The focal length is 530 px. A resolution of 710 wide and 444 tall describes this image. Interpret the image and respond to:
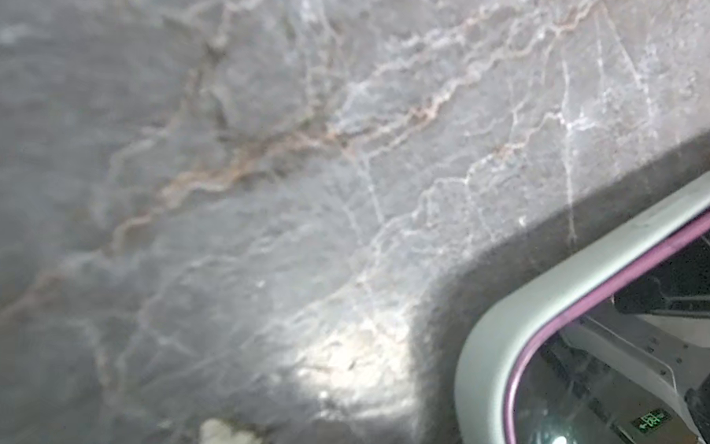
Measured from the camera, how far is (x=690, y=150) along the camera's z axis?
114 mm

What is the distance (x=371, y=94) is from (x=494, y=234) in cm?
3.2

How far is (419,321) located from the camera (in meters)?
0.09

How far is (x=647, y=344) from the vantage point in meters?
0.10

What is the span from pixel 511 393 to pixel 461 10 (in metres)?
0.06

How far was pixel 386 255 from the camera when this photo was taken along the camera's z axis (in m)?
0.08

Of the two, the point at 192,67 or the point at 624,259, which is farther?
the point at 624,259

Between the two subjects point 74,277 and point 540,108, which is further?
point 540,108

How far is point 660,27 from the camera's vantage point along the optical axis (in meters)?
0.10

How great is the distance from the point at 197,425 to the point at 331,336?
0.76 inches

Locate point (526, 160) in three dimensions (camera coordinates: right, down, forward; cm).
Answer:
(3.1, -1.0, 9.1)

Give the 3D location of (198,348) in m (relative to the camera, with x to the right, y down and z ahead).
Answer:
(-0.018, 0.015, 0.071)

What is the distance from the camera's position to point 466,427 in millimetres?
88

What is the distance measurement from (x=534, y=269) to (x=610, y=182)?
2.6cm

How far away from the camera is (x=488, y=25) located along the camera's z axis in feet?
0.27

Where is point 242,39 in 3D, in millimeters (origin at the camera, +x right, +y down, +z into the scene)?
(-12, -20, 68)

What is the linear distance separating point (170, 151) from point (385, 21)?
0.105 feet

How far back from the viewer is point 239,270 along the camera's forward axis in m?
0.07

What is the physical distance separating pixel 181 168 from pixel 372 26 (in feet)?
0.10

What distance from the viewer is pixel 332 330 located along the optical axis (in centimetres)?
7.9
